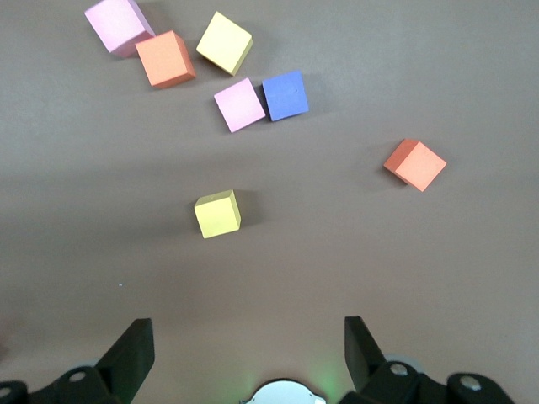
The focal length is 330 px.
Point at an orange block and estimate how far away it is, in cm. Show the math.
Position in the image: (414, 163)
Opposite edges: (395, 149), (433, 179)
Size in the image = sqrt((433 - 395)^2 + (179 - 149)^2) = 48 px
Physical size ≈ 8.0 cm
Depth = focal length * physical size / size in the image = 330 * 8.0 / 48 = 55.0 cm
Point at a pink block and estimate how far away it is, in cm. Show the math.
Position in the image: (238, 103)
Opposite edges: (230, 87), (249, 124)
Size in the image = sqrt((249 - 230)^2 + (124 - 87)^2) = 42 px
Physical size ≈ 6.0 cm
Depth = focal length * physical size / size in the image = 330 * 6.0 / 42 = 47.1 cm
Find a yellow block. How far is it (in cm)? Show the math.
Position in the image: (225, 44)
Opposite edges: (205, 30), (245, 56)
Size in the image = sqrt((245 - 205)^2 + (56 - 30)^2) = 48 px
Physical size ≈ 6.6 cm
Depth = focal length * physical size / size in the image = 330 * 6.6 / 48 = 45.4 cm
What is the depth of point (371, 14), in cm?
51.6
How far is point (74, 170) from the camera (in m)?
0.578
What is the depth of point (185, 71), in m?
0.477
